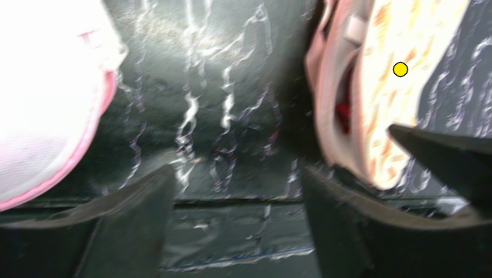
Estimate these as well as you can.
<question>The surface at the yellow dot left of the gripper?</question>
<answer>No</answer>
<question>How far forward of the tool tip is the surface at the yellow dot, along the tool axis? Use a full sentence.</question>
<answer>The forward offset of the surface at the yellow dot from the gripper's fingertips along the gripper's axis is 14 centimetres.</answer>
